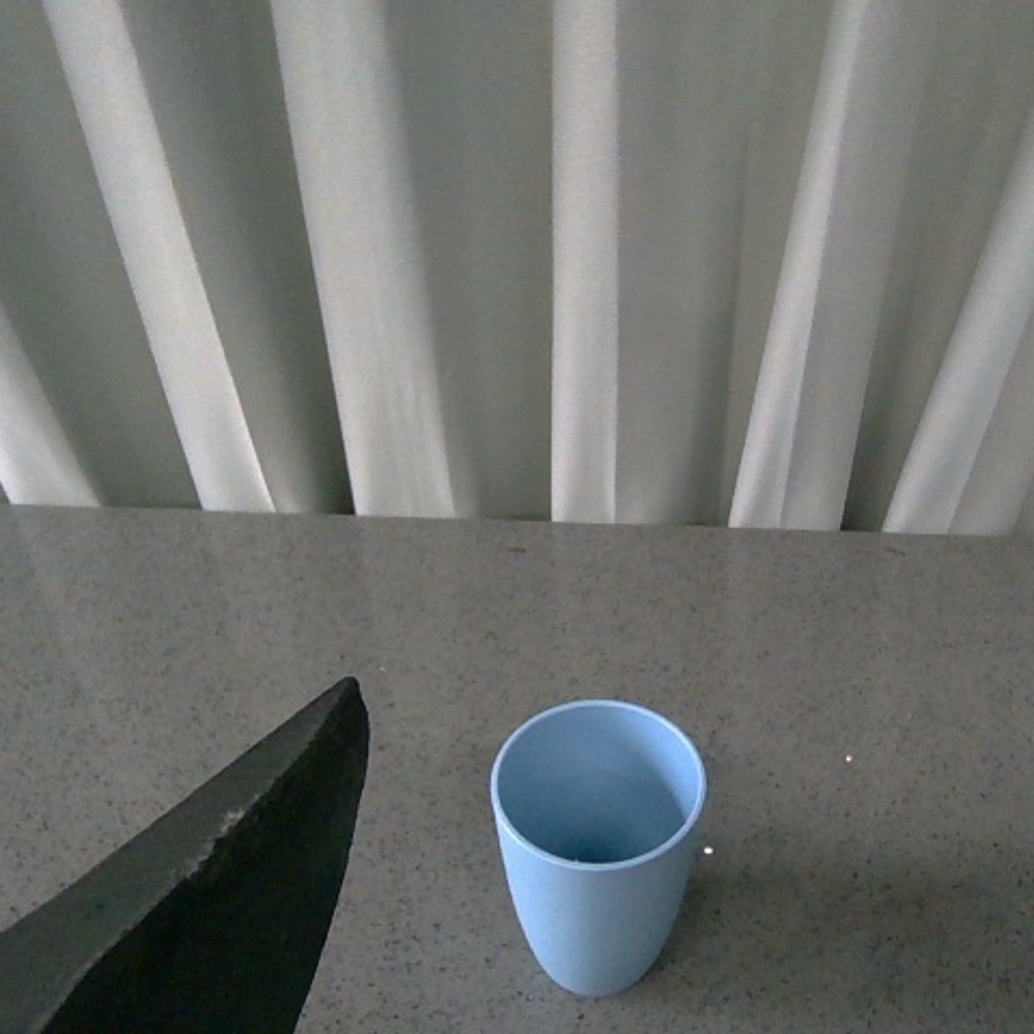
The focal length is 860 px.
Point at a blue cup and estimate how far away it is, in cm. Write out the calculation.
Position in the image: (597, 785)
Opposite edges: (582, 703), (635, 980)
Size in the image = sqrt((635 - 582)^2 + (980 - 703)^2) = 282 px
Physical size ≈ 11.4 cm
Distance = focal length * physical size / size in the image = 860 * 11.4 / 282 = 34.8 cm
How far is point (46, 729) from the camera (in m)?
0.473
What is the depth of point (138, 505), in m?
0.705
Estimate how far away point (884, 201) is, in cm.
52.0
